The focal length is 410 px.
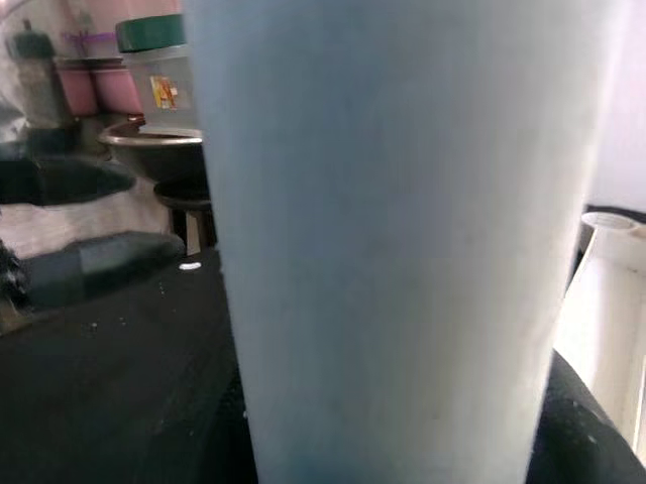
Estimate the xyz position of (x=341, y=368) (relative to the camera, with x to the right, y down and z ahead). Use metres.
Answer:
(0.003, 0.018, 0.057)

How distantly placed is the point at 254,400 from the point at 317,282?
22mm

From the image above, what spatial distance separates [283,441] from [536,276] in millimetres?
43

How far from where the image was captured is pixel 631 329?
348 millimetres

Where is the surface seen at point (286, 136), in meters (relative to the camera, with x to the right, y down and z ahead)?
(-0.004, -0.012, 0.049)

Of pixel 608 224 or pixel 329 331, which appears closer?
pixel 329 331

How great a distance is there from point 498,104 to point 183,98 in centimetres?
64.1

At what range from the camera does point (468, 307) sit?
54 millimetres

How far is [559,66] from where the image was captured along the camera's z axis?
0.046m

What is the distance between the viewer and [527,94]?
0.151ft

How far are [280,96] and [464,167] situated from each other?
2.3 centimetres

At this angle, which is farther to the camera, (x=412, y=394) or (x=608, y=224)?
(x=608, y=224)

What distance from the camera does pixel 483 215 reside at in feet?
0.164

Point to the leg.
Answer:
[178, 224]

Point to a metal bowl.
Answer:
(151, 140)

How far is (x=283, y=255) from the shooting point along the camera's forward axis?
0.055 metres

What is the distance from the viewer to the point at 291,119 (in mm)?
48

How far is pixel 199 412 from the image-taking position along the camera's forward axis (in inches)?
2.42
